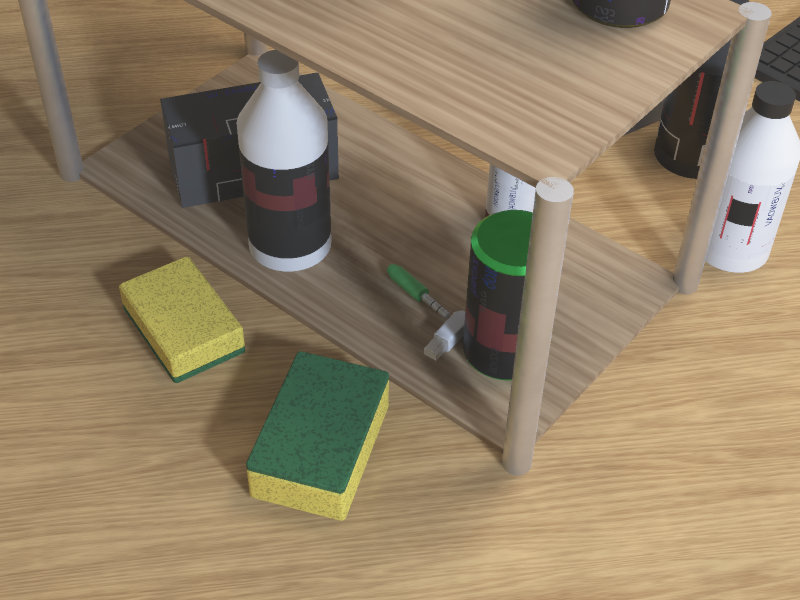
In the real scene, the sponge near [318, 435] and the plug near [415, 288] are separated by 7 inches, point to point.
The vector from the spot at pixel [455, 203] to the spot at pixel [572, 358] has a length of 8 inches.
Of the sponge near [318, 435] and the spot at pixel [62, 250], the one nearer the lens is the sponge near [318, 435].
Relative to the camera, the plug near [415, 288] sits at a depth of 40 inches.
